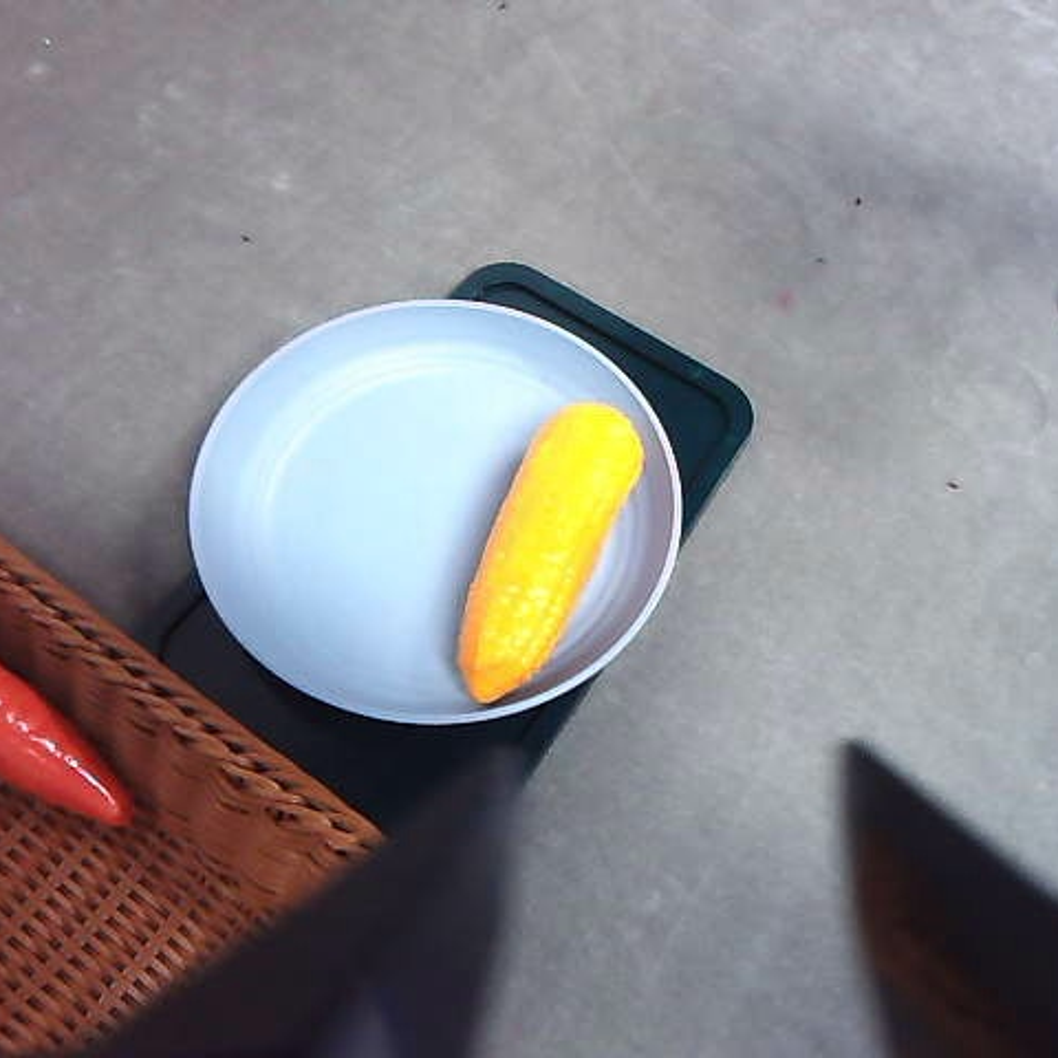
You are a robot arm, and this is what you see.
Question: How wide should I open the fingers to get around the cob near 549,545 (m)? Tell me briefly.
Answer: 0.048 metres, roughly.

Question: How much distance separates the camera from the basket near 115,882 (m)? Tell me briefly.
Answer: Depth: 0.362 metres.

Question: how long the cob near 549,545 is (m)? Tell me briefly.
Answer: I'd say 0.145 metres.

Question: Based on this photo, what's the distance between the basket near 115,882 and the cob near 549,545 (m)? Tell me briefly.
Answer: Looks like 0.201 metres.

